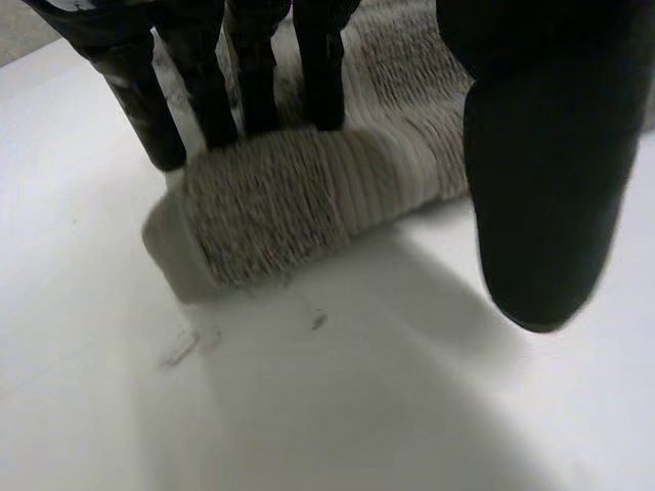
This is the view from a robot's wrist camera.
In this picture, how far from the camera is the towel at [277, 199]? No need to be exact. ~0.14 meters
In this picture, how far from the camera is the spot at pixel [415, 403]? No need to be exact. ~0.12 meters
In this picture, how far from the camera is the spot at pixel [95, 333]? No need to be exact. ~0.17 meters
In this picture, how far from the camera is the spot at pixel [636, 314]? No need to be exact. ~0.12 meters
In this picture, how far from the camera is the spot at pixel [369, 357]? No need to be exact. ~0.13 meters
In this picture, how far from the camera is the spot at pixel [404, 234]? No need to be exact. ~0.15 meters
